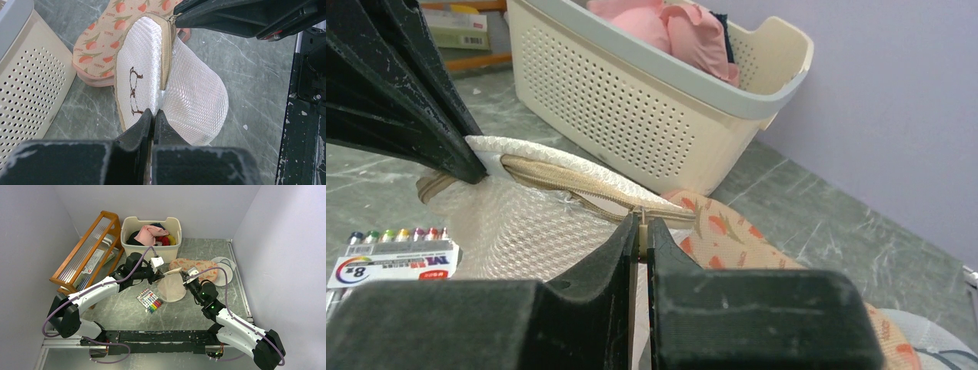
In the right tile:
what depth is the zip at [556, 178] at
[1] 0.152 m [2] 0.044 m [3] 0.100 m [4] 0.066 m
1
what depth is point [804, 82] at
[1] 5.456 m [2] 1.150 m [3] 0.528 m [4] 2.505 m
3
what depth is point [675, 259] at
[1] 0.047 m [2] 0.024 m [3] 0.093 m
3
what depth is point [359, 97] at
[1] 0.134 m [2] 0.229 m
1
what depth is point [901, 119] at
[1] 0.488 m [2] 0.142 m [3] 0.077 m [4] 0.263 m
1
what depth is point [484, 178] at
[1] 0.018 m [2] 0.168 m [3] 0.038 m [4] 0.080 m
2
